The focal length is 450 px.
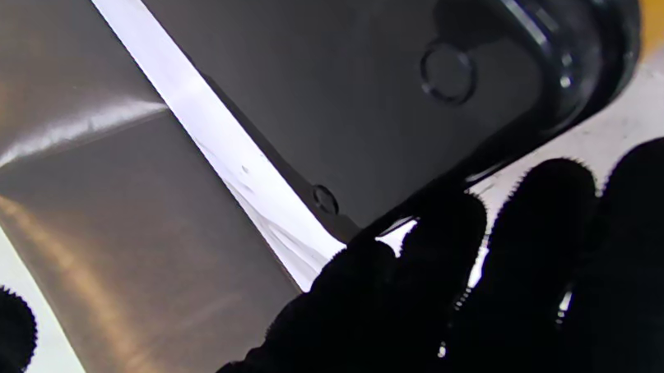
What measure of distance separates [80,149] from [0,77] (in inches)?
3.99

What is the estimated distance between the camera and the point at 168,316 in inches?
13.84

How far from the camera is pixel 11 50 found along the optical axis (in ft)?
1.354

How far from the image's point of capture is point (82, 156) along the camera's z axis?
0.389m

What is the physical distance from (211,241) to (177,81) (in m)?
0.146

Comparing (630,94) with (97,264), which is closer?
(630,94)

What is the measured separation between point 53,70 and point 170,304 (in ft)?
0.845

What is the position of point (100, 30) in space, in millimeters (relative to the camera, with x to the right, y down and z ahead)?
(-244, -163, 466)

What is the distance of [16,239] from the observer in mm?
332

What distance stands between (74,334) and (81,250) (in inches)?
2.72

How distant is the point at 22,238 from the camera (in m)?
0.334

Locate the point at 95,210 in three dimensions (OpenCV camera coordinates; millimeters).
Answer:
(-204, 21, 368)

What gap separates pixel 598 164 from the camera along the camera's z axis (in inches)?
6.41

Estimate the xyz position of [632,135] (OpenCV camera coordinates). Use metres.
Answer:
(0.094, -0.015, 0.152)

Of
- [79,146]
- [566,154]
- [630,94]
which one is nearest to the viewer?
[630,94]

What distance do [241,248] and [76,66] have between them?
245mm

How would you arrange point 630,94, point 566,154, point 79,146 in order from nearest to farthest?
point 630,94, point 566,154, point 79,146

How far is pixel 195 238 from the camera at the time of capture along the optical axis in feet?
1.291

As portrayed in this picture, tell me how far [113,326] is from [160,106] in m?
0.226

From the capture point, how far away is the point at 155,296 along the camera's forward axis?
1.162ft

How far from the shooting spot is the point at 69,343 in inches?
12.39

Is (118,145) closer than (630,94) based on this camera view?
No

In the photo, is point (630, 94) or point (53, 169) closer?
point (630, 94)
